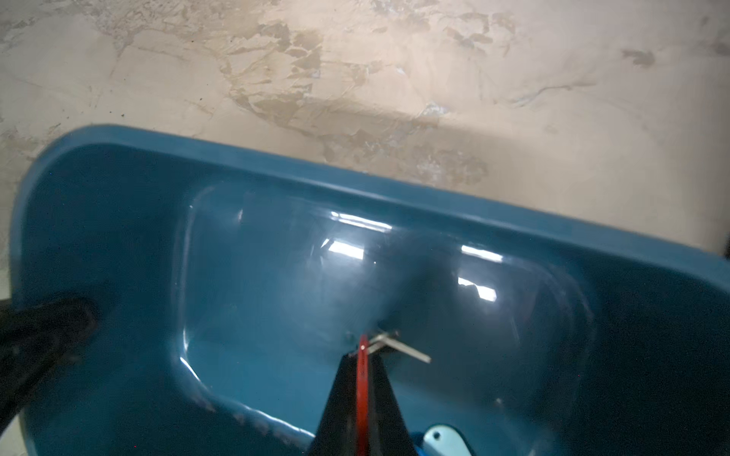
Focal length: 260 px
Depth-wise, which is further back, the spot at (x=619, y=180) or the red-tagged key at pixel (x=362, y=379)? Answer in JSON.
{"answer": "spot at (x=619, y=180)"}

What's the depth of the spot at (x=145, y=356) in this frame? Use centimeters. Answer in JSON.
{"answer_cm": 15.2}

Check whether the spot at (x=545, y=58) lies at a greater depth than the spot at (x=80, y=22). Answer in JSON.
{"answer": false}

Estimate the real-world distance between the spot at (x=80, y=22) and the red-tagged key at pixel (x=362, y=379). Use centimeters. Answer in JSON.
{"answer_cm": 47.8}

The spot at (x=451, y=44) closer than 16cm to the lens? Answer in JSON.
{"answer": false}

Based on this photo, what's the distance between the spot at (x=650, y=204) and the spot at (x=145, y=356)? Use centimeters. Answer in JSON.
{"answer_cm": 33.4}

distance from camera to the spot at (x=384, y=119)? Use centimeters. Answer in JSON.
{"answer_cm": 21.4}

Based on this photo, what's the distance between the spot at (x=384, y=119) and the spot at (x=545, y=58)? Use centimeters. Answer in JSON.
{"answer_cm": 14.1}

